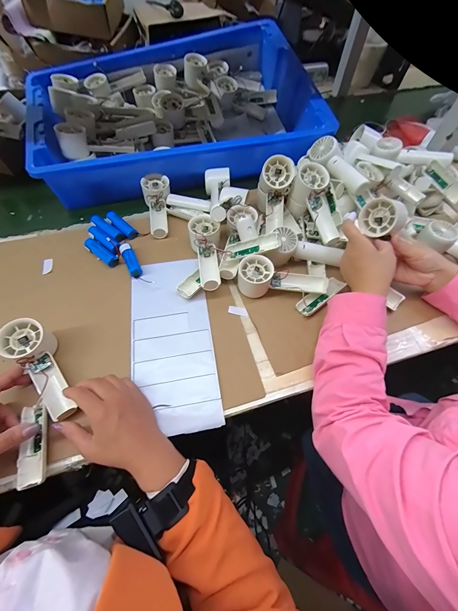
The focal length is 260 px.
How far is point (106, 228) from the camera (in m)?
0.508
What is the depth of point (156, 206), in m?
0.517
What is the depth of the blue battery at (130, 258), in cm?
48.1
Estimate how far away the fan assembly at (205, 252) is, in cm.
46.8
